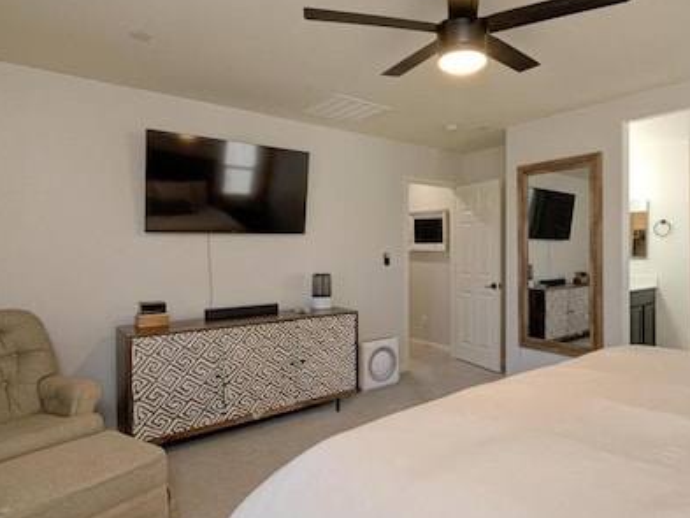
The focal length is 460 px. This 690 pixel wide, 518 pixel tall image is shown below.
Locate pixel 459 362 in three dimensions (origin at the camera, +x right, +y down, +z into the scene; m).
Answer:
(1.36, 1.19, 5.25)

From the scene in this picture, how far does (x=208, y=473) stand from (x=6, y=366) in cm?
126

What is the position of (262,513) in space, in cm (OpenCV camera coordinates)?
(-20, 66, 128)

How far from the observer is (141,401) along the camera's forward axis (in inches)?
122

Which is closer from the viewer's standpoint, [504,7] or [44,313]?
[504,7]

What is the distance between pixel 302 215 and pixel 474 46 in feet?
8.88

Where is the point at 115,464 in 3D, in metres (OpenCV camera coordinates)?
(-0.95, 0.87, 2.19)

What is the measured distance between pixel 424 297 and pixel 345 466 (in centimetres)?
513

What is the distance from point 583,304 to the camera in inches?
147

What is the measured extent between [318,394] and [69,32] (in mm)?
2855

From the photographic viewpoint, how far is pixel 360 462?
3.96 ft

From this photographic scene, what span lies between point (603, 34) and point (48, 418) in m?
3.61

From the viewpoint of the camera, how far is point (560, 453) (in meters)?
1.14

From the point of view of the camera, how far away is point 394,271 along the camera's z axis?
5.00 metres

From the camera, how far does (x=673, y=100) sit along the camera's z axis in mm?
2993

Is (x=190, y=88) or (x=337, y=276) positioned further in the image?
(x=337, y=276)

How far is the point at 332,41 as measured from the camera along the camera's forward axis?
258 centimetres

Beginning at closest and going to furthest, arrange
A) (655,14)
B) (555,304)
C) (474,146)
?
(655,14)
(555,304)
(474,146)

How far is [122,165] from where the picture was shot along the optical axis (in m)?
3.60

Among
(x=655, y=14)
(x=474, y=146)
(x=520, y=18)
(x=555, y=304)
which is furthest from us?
(x=474, y=146)

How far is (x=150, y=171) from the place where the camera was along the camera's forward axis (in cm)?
351

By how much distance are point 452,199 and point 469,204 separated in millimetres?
367

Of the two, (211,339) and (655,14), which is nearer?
(655,14)
